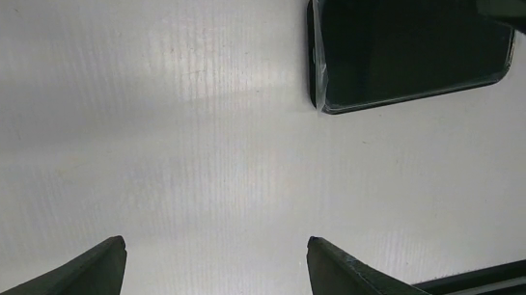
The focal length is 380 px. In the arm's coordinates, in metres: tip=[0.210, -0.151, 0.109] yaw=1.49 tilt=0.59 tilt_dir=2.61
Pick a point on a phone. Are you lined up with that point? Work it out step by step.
Phone: at (398, 40)
Where the gripper would land: (173, 173)
Offset right in the picture ≈ 0.141 m
Offset up in the picture ≈ 0.080 m
Picture right, in the arm's axes = (cos(yaw), sin(yaw)) = (cos(1.49), sin(1.49)) = (0.081, 0.997)
Picture up, in the arm's axes = (-sin(yaw), cos(yaw)) = (-0.997, 0.081)
Move = offset right * picture right + offset up * picture up = 0.141 * (0.081, 0.997) + 0.080 * (-0.997, 0.081) = (-0.068, 0.147) m
Goal = tip + move = (0.210, -0.151) + (-0.068, 0.147) = (0.142, -0.004) m
Length of the move = sqrt((-0.068)^2 + 0.147^2) = 0.162 m
Lined up (within 0.02 m)? 0.162 >= 0.02, so no
